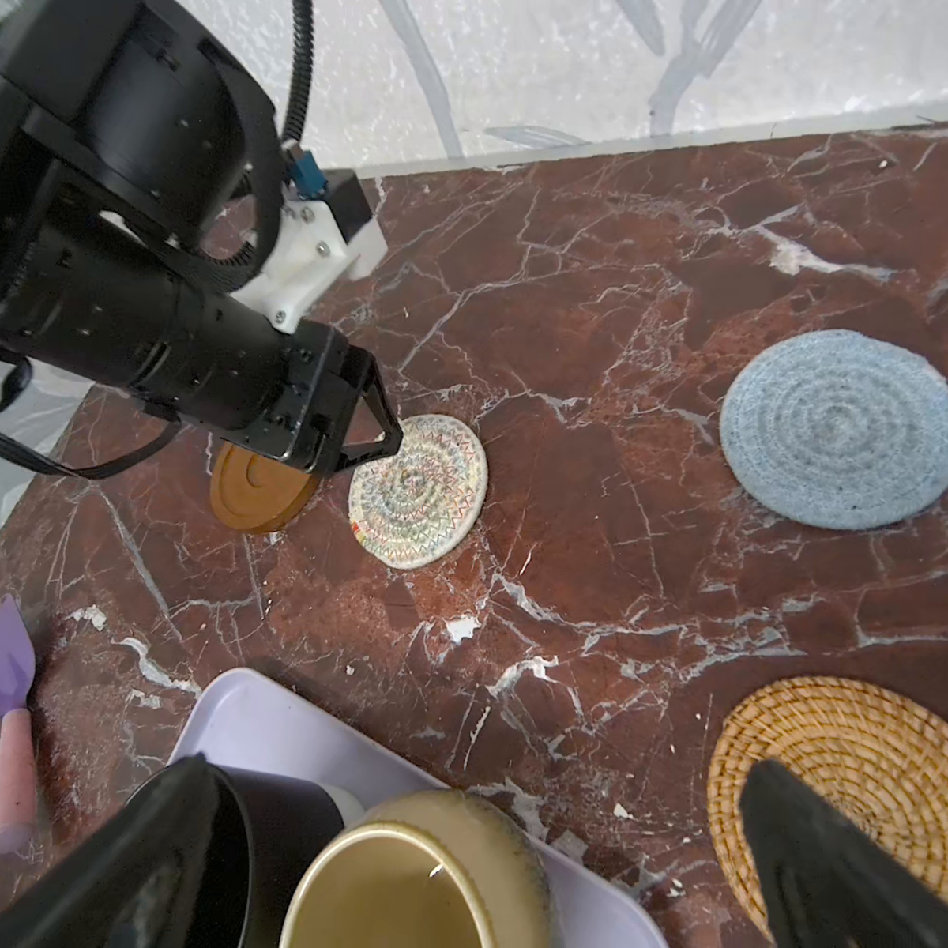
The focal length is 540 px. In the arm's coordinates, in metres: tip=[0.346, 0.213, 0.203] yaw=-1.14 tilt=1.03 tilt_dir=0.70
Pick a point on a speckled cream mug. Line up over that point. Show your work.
Speckled cream mug: pixel (465, 874)
Going straight down, the gripper lands at: (629, 791)
Error right in the picture ~ -0.044 m
Error up in the picture ~ -0.024 m
Picture right, in the arm's axes = (cos(yaw), sin(yaw)) = (cos(-1.14), sin(-1.14)) = (0.418, -0.909)
Picture up, in the arm's axes = (-sin(yaw), cos(yaw)) = (0.909, 0.418)
Move = error right * picture right + error up * picture up = -0.044 * (0.418, -0.909) + (-0.024) * (0.909, 0.418) = (-0.040, 0.030) m
Goal = tip + move = (0.346, 0.213) + (-0.040, 0.030) = (0.306, 0.243) m
Length of the move = sqrt((-0.040)**2 + 0.030**2) = 0.050 m
Lined up before moving (within 0.02 m)? 0.050 >= 0.02, so no
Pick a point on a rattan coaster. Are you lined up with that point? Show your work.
Rattan coaster: pixel (855, 739)
Going straight down, the gripper lands at: (629, 791)
Error right in the picture ~ 0.096 m
Error up in the picture ~ 0.017 m
Picture right, in the arm's axes = (cos(yaw), sin(yaw)) = (cos(-1.14), sin(-1.14)) = (0.418, -0.909)
Picture up, in the arm's axes = (-sin(yaw), cos(yaw)) = (0.909, 0.418)
Move = error right * picture right + error up * picture up = 0.096 * (0.418, -0.909) + 0.017 * (0.909, 0.418) = (0.056, -0.080) m
Goal = tip + move = (0.346, 0.213) + (0.056, -0.080) = (0.402, 0.133) m
Length of the move = sqrt(0.056**2 + (-0.080)**2) = 0.098 m
Lined up (within 0.02 m)? 0.098 >= 0.02, so no
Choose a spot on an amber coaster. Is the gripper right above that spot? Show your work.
Amber coaster: pixel (260, 491)
Going straight down, the gripper lands at: (629, 791)
Error right in the picture ~ -0.252 m
Error up in the picture ~ 0.194 m
Picture right, in the arm's axes = (cos(yaw), sin(yaw)) = (cos(-1.14), sin(-1.14)) = (0.418, -0.909)
Picture up, in the arm's axes = (-sin(yaw), cos(yaw)) = (0.909, 0.418)
Move = error right * picture right + error up * picture up = -0.252 * (0.418, -0.909) + 0.194 * (0.909, 0.418) = (0.071, 0.310) m
Goal = tip + move = (0.346, 0.213) + (0.071, 0.310) = (0.417, 0.523) m
Length of the move = sqrt(0.071**2 + 0.310**2) = 0.318 m
Lined up (within 0.02 m)? 0.318 >= 0.02, so no
